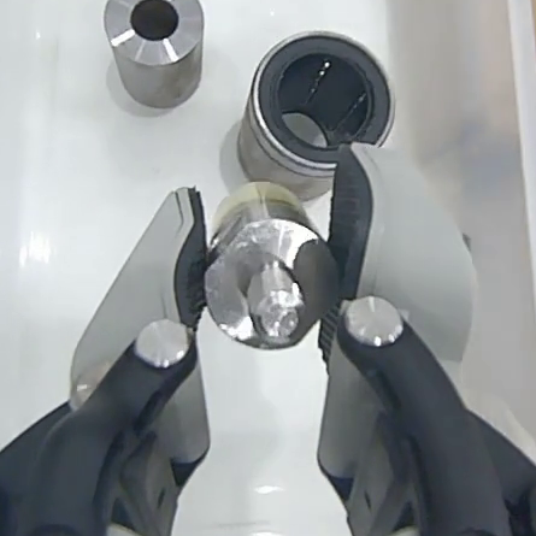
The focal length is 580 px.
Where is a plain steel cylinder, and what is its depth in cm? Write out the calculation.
Pixel: (155, 18)
Endpoints: (109, 41), (201, 41)
Span in the image = 201 − 109 = 92 px
True span ≈ 3.5 cm
Distance = focal length × true span ÷ span in the image = 580 × 3.5 ÷ 92 = 22.1 cm
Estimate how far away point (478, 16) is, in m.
0.212
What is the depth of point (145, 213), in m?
0.256
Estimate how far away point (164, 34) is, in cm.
23.4
